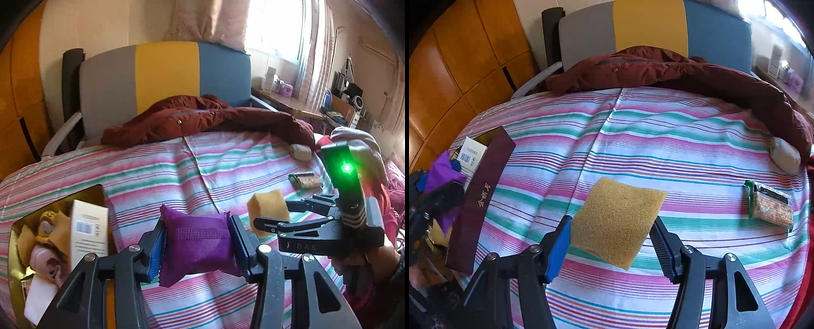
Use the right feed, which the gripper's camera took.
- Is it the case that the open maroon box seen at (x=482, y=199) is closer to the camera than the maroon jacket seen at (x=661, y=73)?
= Yes
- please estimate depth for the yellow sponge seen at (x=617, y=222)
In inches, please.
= 4.1
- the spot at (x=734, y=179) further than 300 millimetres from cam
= No
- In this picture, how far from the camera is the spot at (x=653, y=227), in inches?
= 3.9
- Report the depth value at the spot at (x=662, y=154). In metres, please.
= 0.196
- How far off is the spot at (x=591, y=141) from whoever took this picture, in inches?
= 8.9
